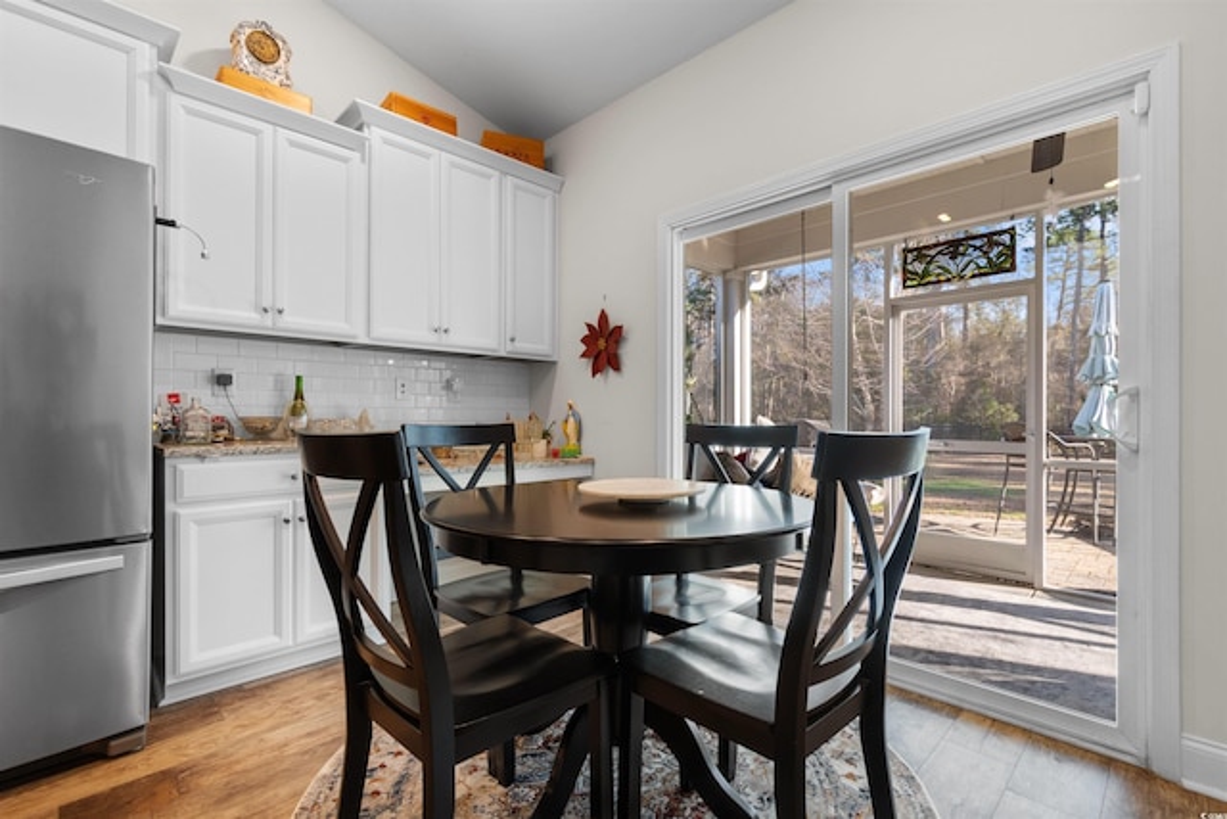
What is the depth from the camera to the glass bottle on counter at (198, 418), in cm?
249.4
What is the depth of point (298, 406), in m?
2.90
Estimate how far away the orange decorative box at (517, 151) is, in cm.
367.3
